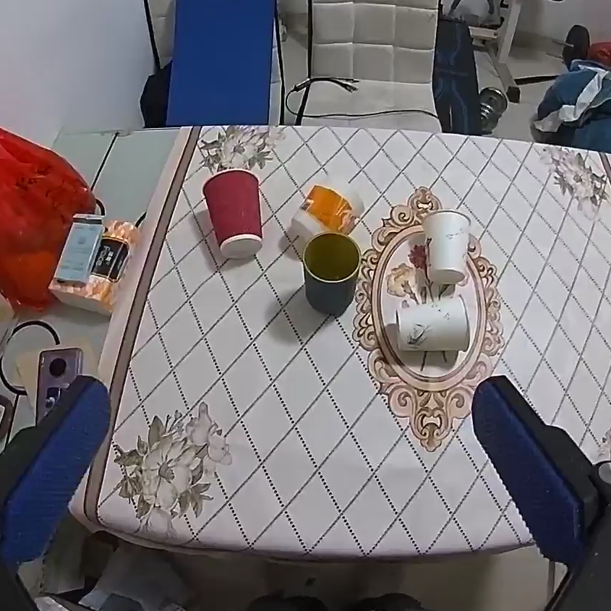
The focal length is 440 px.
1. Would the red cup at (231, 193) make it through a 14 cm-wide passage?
yes
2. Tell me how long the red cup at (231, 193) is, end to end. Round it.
~13 cm
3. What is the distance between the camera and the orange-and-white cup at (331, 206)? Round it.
~61 cm
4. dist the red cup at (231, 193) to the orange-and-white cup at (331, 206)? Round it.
~14 cm
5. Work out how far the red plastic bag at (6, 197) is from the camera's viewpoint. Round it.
~55 cm
